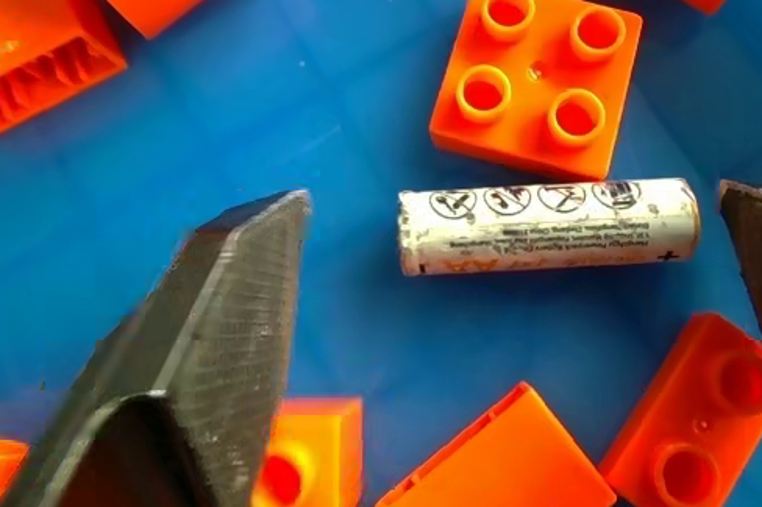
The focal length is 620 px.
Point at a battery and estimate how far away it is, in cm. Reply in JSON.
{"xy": [547, 226], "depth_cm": 10.0}
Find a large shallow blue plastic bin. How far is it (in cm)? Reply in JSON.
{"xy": [297, 80], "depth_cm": 12.3}
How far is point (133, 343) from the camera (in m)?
0.06
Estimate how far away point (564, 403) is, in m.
0.10
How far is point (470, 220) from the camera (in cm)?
10.1
